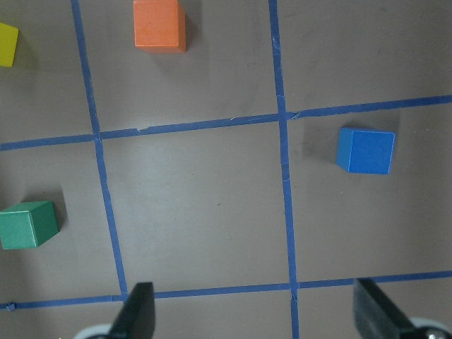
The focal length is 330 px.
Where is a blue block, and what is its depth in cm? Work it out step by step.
Location: (364, 150)
Opposite edges: (337, 148), (392, 154)
Apparent span = sqrt((392 - 337)^2 + (154 - 148)^2) = 55 px
True span: about 6.4 cm
Distance = focal length * true span / apparent span = 330 * 6.4 / 55 = 38.4 cm
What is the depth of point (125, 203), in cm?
45.3
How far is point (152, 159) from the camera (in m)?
0.44
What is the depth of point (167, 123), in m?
0.43
